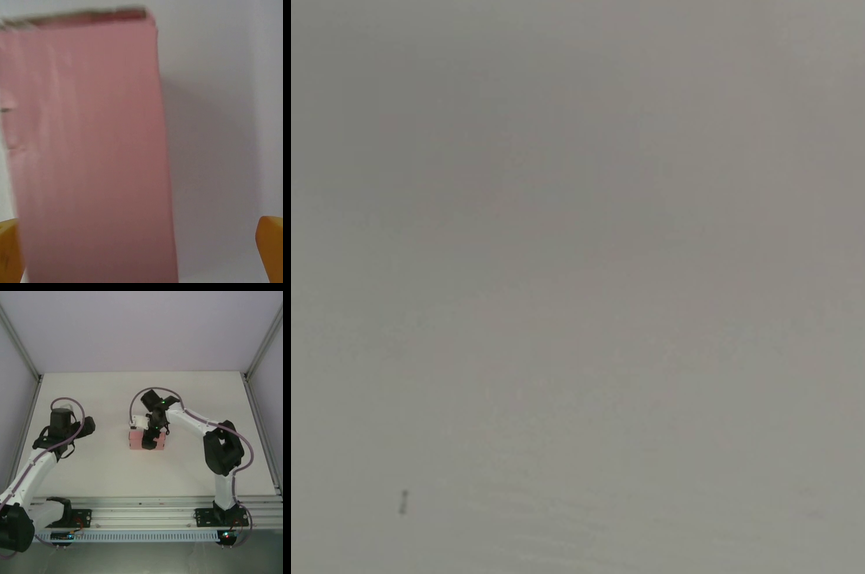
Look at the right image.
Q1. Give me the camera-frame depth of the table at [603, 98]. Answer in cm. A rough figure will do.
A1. about 28 cm

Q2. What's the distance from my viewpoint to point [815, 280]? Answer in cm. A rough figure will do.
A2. about 28 cm

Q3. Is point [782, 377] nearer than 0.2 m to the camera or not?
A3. nope

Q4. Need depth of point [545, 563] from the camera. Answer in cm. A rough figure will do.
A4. about 24 cm

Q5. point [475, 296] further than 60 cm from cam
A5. nope

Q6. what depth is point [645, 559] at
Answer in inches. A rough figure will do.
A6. about 10 in

